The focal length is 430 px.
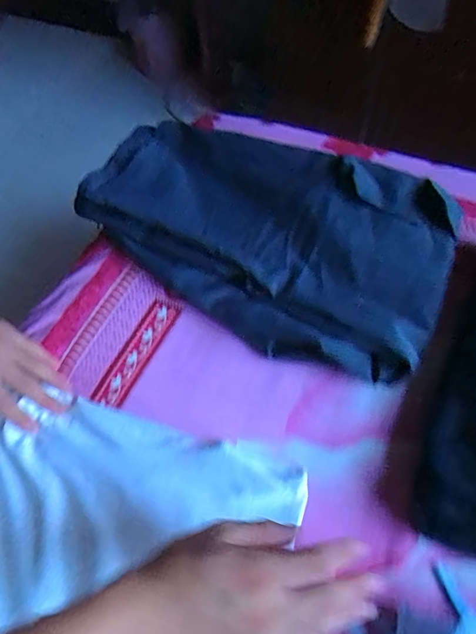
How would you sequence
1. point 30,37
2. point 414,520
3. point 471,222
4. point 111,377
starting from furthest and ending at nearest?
point 30,37 → point 471,222 → point 111,377 → point 414,520

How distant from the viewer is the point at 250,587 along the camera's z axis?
0.269 meters

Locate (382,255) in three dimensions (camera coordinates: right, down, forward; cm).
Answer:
(16.4, -7.0, 49.5)

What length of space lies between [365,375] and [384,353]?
29 millimetres

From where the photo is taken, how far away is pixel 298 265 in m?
0.513

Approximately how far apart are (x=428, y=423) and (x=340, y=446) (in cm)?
8.5

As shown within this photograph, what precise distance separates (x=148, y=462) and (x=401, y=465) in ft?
0.779

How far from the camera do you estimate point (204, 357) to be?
1.599ft

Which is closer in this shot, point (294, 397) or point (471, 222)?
point (294, 397)

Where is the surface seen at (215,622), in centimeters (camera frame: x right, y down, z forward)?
(-1.3, 18.3, 26.0)

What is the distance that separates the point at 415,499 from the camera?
0.392m

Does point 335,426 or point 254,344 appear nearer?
point 335,426

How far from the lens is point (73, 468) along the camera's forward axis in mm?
418

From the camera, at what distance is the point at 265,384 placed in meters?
0.457

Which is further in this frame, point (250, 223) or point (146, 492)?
point (250, 223)

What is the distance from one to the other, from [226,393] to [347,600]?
0.221 m

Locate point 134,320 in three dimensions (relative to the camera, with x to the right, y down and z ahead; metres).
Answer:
(-0.120, 0.004, 0.505)

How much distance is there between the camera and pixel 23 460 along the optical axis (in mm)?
426

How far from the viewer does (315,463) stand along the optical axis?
0.418 m

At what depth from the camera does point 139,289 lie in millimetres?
516

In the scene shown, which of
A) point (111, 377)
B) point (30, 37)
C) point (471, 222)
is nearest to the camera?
point (111, 377)

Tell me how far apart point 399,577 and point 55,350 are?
1.364 feet

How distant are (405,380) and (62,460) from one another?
1.129 feet
